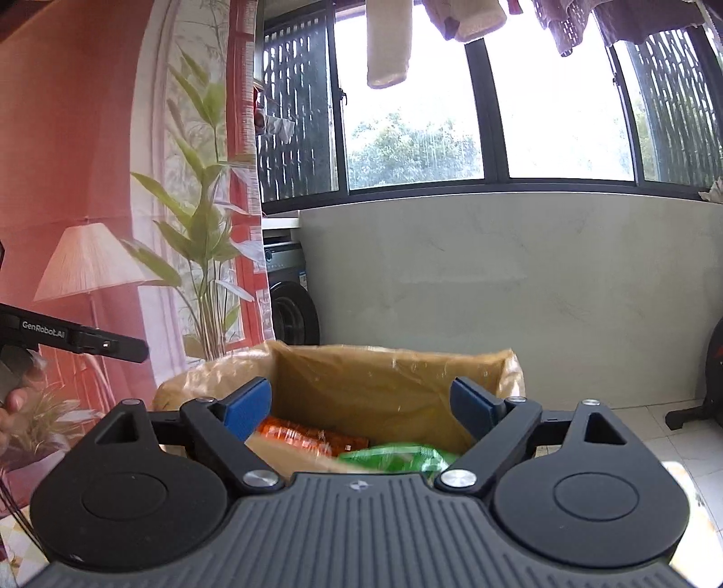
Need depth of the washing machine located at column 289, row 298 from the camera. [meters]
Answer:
Approximately 1.4 m.
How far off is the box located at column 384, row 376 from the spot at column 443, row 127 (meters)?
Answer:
Straight line: 1.4 m.
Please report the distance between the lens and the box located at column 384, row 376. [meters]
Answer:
Roughly 0.4 m.
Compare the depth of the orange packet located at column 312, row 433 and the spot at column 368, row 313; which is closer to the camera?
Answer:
Should be the orange packet located at column 312, row 433.
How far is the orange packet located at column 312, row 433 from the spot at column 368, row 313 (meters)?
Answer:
Around 1.1 m.
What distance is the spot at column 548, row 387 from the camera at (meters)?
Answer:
That's 1.3 m.
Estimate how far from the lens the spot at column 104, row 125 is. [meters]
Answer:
Close to 0.4 m.
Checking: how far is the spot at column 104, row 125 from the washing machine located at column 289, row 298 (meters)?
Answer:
1.0 m or so.
